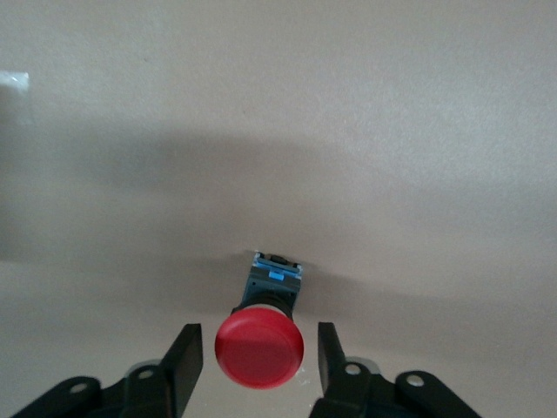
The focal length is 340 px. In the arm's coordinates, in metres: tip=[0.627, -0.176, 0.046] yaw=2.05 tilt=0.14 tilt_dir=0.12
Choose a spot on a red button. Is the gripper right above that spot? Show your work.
Red button: pixel (259, 349)
Going straight down, the gripper lands at: (260, 340)
Error right in the image ~ 0.003 m
Error up in the image ~ 0.010 m (as if seen from straight overhead; perspective puts the point's pixel below the landing spot)
Image right, in the arm's axes = (cos(yaw), sin(yaw)) = (cos(2.05), sin(2.05)) = (-0.461, 0.887)
Image up, in the arm's axes = (-sin(yaw), cos(yaw)) = (-0.887, -0.461)
Move = error right * image right + error up * image up = 0.003 * (-0.461, 0.887) + 0.010 * (-0.887, -0.461) = (-0.010, -0.002) m
Target = tip + move = (0.627, -0.176) + (-0.010, -0.002) = (0.617, -0.178) m
Length of the move = sqrt((-0.010)**2 + (-0.002)**2) = 0.010 m
Lined up (within 0.02 m)? 0.010 < 0.02, so yes
